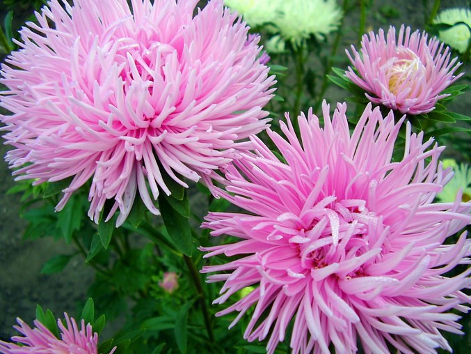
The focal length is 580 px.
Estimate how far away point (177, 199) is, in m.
0.22
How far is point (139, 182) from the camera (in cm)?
21.4
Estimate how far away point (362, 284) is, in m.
0.19
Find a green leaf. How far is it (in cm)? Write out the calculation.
Position in the image: (176, 226)
Edge pixels: (160, 194), (190, 256)
Apparent size = sqrt((190 - 160)**2 + (256 - 194)**2) = 69 px
Real size ~ 2.7 cm
Distance = focal length * real size / apparent size = 580 * 2.7 / 69 = 22.7 cm
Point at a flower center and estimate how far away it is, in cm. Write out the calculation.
Position in the image: (403, 70)
Edge pixels: (390, 91), (413, 52)
Apparent size = sqrt((413 - 390)**2 + (91 - 52)**2) = 45 px
Real size ~ 2.0 cm
Distance = focal length * real size / apparent size = 580 * 2.0 / 45 = 25.8 cm
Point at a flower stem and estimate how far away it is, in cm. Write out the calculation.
Position in the image: (201, 294)
Edge pixels: (187, 256), (213, 341)
Apparent size = sqrt((213 - 187)**2 + (341 - 256)**2) = 89 px
Real size ~ 4.4 cm
Distance = focal length * real size / apparent size = 580 * 4.4 / 89 = 28.7 cm
